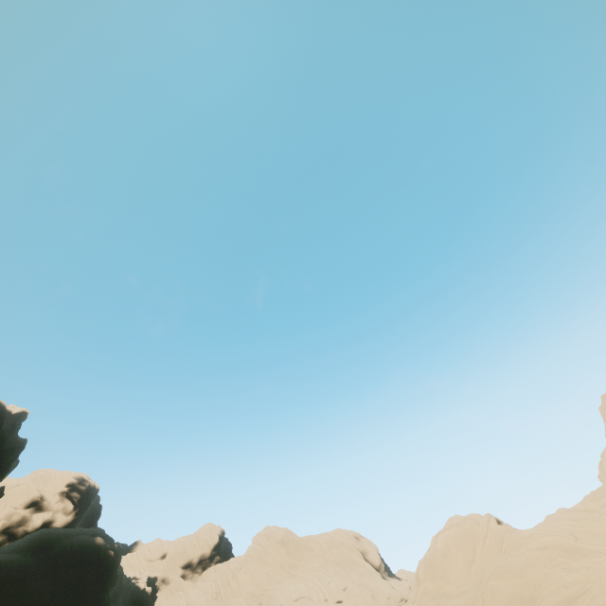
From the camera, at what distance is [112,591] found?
121 feet

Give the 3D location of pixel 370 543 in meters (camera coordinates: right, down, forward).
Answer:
(17.16, 60.85, 76.81)

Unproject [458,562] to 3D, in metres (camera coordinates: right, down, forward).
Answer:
(10.84, 18.09, 21.09)

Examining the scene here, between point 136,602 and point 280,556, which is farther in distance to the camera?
point 280,556

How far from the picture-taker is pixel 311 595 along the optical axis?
62250 millimetres

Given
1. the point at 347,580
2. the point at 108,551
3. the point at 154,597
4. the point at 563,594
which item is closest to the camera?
the point at 563,594

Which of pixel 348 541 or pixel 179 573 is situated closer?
pixel 348 541

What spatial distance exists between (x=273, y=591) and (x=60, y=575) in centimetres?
5341

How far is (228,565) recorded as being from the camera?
260ft

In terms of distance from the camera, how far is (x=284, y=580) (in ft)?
222

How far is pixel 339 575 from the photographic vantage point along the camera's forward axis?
214 ft

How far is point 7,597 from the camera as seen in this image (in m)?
27.4

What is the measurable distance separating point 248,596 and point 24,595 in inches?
2268

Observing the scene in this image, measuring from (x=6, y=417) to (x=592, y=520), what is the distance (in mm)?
65384

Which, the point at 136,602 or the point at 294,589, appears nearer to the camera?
the point at 136,602

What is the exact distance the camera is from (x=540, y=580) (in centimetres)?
1380

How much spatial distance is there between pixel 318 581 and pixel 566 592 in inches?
2792

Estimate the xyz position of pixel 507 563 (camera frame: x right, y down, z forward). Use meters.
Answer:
(10.46, 13.38, 15.54)

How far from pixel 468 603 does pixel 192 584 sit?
89049 mm

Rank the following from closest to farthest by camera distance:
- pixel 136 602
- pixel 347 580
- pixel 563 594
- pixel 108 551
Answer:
pixel 563 594
pixel 108 551
pixel 136 602
pixel 347 580

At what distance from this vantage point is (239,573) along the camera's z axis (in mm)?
75000

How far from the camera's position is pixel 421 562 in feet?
76.2

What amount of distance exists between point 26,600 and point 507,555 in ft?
131
